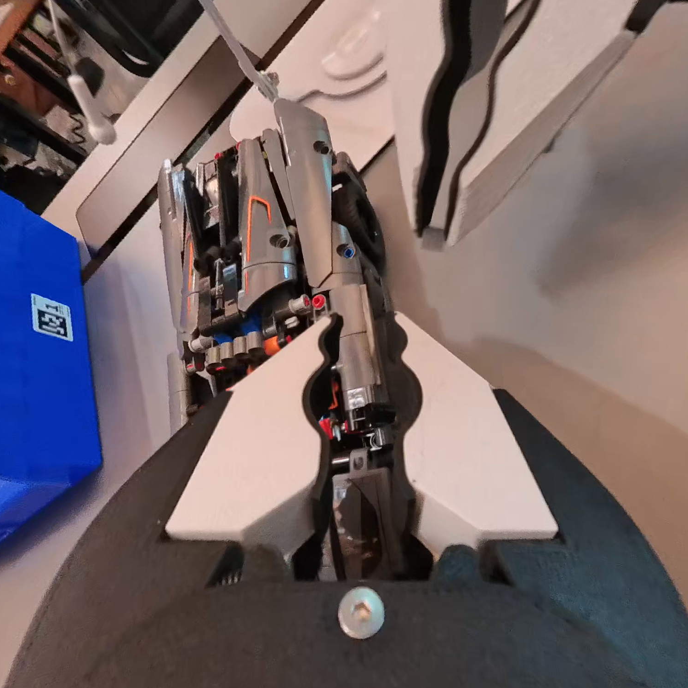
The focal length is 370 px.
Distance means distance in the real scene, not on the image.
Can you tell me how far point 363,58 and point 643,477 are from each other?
30.4cm

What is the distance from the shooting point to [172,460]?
0.077 metres

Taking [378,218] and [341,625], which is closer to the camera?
[341,625]

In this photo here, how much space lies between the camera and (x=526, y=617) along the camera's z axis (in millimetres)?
46

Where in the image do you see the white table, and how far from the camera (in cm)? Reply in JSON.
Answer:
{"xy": [639, 344], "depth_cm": 15.0}

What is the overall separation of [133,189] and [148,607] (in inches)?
17.21

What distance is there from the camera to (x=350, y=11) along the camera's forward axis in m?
0.301

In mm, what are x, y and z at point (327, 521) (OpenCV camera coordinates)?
(-6, 68, 140)

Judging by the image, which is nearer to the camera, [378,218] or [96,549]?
[96,549]

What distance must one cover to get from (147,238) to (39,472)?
21.1 centimetres

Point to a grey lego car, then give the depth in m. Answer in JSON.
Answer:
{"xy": [267, 239], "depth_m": 0.178}

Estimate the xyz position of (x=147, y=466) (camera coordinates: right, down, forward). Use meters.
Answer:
(-0.039, 0.025, 0.076)

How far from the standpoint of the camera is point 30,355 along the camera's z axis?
294 millimetres

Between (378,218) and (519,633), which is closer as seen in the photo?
(519,633)

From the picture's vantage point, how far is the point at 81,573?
0.058 meters

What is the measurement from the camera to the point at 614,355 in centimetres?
15.3

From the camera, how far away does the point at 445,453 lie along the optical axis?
75 millimetres

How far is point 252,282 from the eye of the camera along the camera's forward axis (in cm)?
16.9

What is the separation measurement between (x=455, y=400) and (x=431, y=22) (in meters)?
0.095
